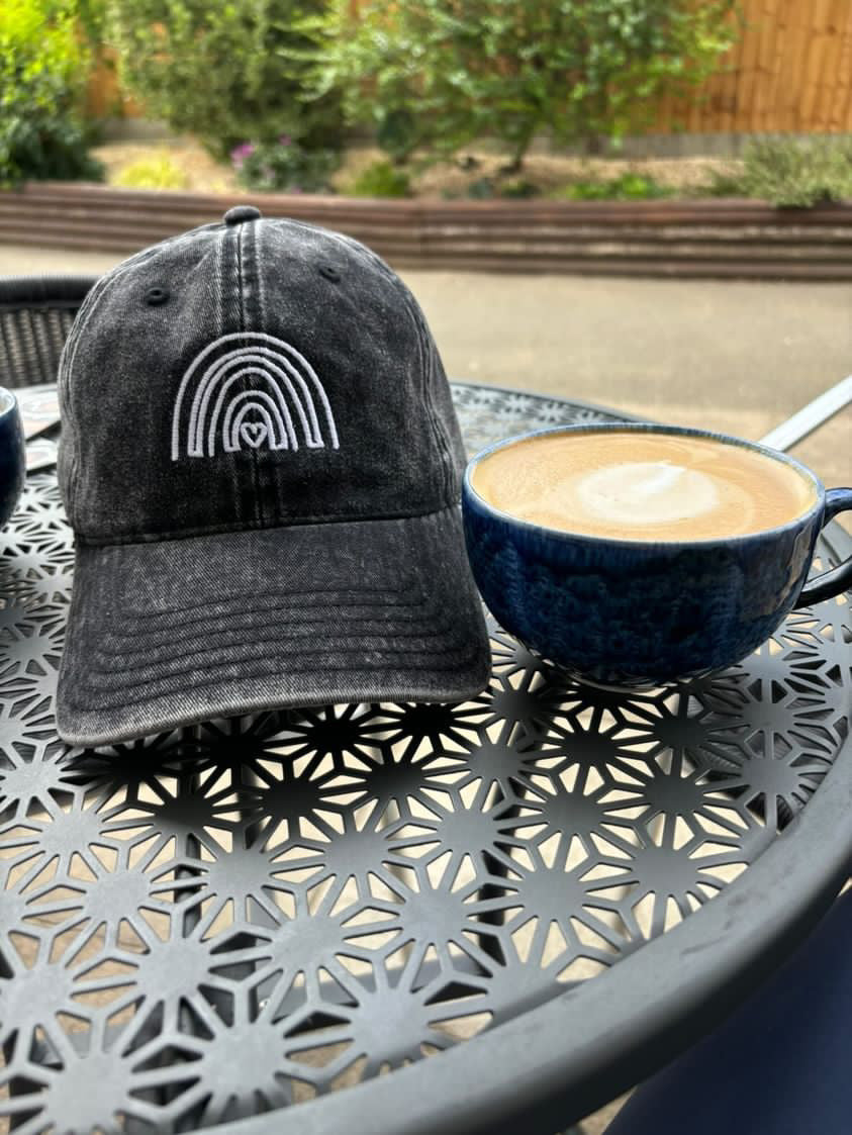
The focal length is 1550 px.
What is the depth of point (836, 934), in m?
0.591
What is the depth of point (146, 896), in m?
0.489
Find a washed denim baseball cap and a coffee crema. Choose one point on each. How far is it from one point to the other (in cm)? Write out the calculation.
Washed denim baseball cap: pixel (257, 487), depth ≈ 58.9 cm
Coffee crema: pixel (641, 485), depth ≈ 54.2 cm
Gap in the image plane ≈ 14.0 cm
Depth gap = 58.9 - 54.2 = 4.7 cm
Distance = √(gap in the image plane² + depth gap²) = √(14.0² + 4.7²) = 14.8 cm
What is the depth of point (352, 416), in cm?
59.7
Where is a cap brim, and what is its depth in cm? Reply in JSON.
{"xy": [268, 624], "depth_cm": 55.9}
